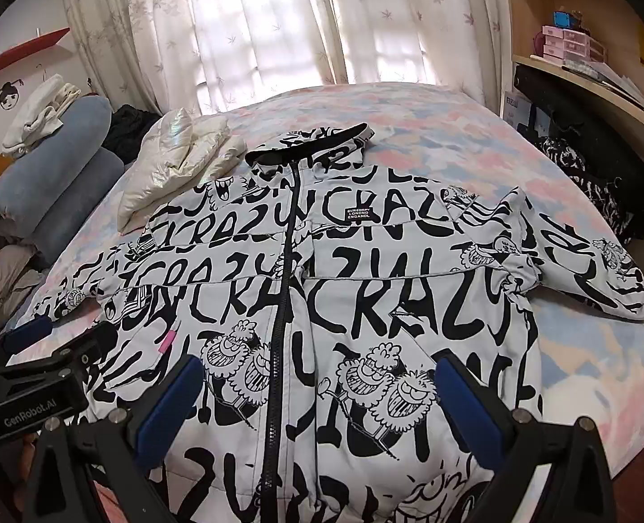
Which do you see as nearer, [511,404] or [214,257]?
[511,404]

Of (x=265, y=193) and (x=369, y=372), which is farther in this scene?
(x=265, y=193)

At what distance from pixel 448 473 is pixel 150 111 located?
1858 mm

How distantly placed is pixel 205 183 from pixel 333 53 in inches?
42.07

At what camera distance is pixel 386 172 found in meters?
0.50

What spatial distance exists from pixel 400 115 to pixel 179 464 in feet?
3.00

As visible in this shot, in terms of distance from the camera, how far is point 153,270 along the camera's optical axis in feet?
1.34

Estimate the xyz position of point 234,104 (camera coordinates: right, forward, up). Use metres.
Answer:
(-0.483, 1.309, 0.886)

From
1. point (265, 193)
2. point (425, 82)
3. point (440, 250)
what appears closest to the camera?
point (440, 250)

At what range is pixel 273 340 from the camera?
268mm

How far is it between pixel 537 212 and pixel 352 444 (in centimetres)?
46.6

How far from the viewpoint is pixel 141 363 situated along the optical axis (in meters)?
0.28

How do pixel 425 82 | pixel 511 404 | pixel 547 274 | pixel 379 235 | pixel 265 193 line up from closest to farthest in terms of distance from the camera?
1. pixel 511 404
2. pixel 547 274
3. pixel 379 235
4. pixel 265 193
5. pixel 425 82

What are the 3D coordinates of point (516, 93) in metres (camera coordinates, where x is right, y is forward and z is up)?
(0.901, 0.857, 0.795)

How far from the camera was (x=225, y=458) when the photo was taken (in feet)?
0.58

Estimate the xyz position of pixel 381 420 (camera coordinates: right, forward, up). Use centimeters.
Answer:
(5.1, 20.0, -13.3)

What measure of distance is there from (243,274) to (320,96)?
38.01 inches

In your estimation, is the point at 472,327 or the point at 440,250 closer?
the point at 472,327

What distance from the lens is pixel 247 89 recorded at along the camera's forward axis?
1.25 m

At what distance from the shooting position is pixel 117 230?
21.99 inches

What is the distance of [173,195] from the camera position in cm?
52.6

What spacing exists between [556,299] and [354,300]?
270 mm

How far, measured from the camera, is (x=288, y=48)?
1.06 meters
